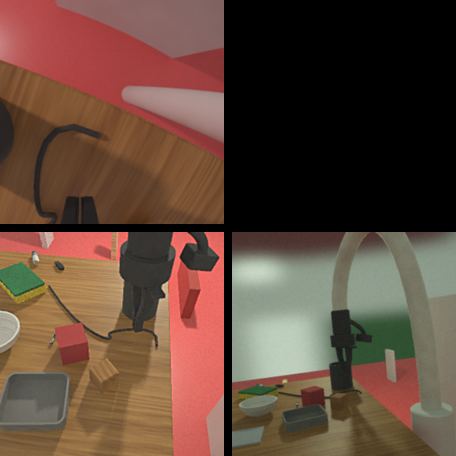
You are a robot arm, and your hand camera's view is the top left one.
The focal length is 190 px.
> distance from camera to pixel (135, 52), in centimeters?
99.5 centimeters
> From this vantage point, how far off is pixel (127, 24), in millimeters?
851 millimeters
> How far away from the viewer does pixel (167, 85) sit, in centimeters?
105.0 centimeters
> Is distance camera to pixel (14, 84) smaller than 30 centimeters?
Yes
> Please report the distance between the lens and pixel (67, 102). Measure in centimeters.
14.5 centimeters
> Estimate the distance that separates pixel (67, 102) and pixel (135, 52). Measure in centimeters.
91.9 centimeters
